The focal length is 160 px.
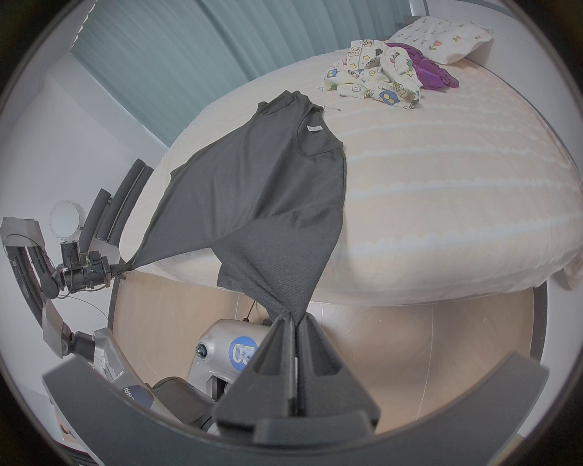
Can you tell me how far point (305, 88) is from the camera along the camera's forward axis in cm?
43.7

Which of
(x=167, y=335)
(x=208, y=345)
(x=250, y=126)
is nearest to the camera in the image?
(x=208, y=345)

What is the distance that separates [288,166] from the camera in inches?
10.72

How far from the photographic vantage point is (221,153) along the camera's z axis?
16.41 inches

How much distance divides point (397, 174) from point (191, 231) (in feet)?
1.321

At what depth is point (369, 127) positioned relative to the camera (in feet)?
0.818

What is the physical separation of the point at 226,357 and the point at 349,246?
1.411 ft

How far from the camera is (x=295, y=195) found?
0.237 m

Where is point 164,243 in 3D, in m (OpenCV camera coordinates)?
(-0.333, 0.026, 0.346)

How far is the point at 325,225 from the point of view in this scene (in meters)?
0.179

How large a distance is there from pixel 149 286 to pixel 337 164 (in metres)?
1.697

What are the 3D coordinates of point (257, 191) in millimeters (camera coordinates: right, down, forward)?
(-58, -73, 269)

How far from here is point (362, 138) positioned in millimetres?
245

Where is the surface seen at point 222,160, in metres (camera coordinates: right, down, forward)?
(-0.192, -0.201, 0.394)

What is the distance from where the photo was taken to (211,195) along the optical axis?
1.112 feet

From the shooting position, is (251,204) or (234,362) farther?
(234,362)

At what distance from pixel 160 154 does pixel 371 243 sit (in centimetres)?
292.7

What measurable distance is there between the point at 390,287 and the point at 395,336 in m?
0.402

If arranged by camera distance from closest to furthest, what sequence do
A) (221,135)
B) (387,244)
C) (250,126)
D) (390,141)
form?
(387,244) < (390,141) < (250,126) < (221,135)

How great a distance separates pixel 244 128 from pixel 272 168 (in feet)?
0.922

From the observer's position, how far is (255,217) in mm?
248

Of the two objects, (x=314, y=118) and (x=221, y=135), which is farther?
(x=221, y=135)
